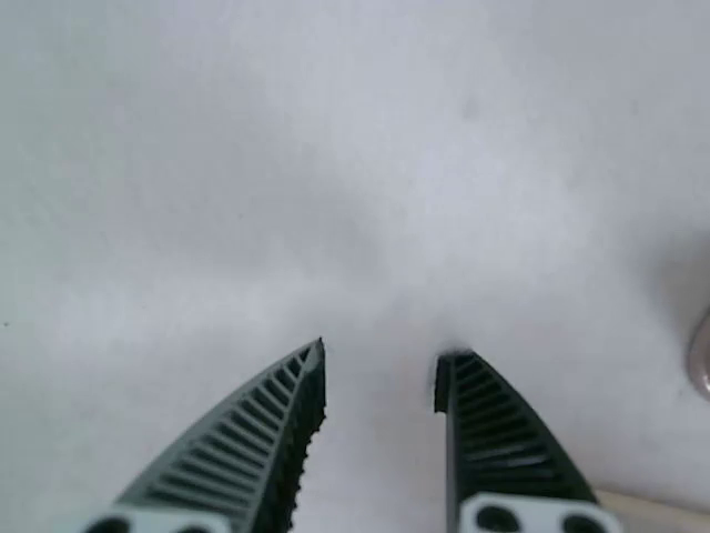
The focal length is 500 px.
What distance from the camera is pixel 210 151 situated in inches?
5.20

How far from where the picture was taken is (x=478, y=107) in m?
0.135

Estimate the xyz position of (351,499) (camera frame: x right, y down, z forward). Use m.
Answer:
(0.002, 0.074, 0.157)

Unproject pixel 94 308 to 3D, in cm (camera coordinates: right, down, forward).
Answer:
(-6.9, 1.3, 14.0)

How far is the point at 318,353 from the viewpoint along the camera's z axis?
0.420 feet

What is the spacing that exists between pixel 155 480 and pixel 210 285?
0.061m

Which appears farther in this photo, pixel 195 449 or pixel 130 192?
pixel 130 192

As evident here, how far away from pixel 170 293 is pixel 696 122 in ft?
0.503

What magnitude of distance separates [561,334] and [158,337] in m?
0.118

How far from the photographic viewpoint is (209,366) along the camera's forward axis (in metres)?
0.145

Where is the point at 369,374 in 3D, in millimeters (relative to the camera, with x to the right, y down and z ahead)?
(8, 33, 149)

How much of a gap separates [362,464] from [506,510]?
0.280 ft

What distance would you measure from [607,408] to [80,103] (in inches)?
6.84

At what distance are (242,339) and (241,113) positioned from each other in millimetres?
62

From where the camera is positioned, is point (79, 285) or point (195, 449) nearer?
point (195, 449)

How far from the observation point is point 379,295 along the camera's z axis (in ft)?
0.473

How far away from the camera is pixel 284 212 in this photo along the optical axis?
13.7 centimetres

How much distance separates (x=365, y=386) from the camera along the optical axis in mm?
150

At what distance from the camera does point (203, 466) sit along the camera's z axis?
89 millimetres

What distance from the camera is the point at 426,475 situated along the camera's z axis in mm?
158
